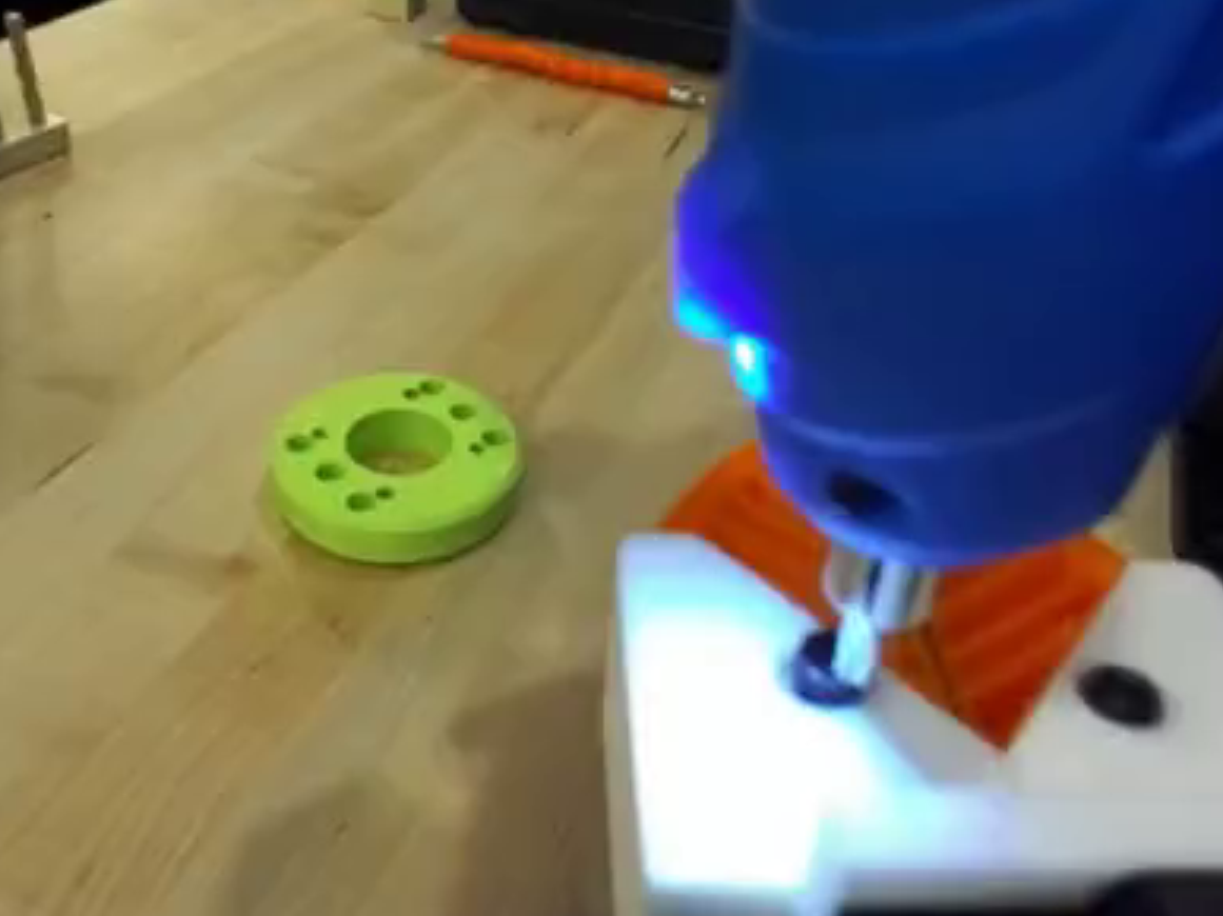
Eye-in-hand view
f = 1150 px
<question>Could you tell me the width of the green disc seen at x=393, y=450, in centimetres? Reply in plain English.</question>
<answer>Best guess: 8.6 centimeters.</answer>
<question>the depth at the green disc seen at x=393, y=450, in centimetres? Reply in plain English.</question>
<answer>About 42.6 centimeters from the camera.</answer>
